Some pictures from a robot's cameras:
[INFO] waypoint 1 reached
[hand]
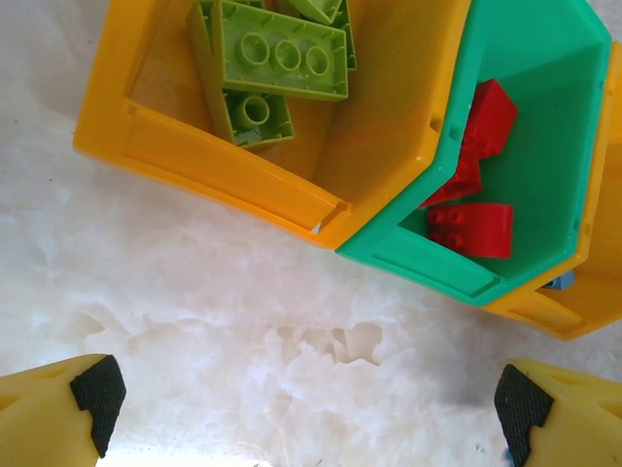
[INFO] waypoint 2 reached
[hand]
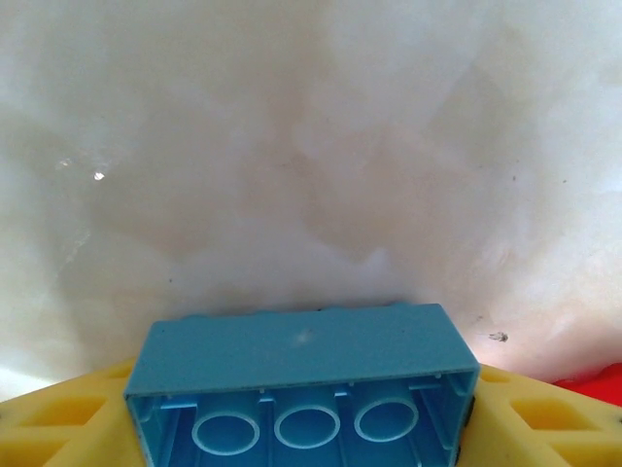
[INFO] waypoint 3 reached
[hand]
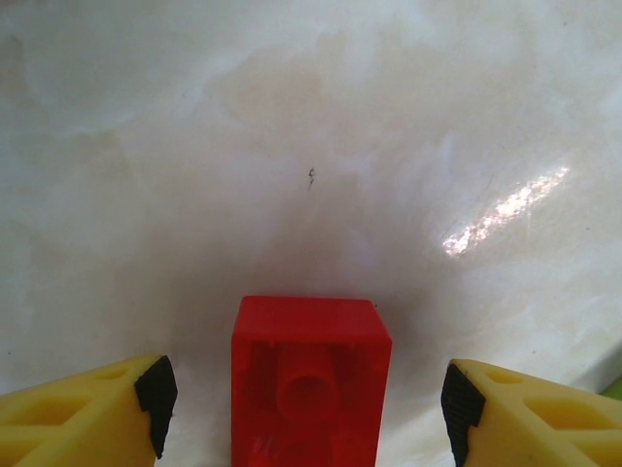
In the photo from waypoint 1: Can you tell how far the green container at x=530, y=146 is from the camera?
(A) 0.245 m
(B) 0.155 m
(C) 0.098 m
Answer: (A)
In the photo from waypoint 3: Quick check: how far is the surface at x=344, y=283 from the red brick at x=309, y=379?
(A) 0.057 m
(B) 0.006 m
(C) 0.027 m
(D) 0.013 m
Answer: (C)
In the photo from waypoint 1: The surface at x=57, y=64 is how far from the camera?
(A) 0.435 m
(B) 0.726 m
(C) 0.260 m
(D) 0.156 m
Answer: (D)
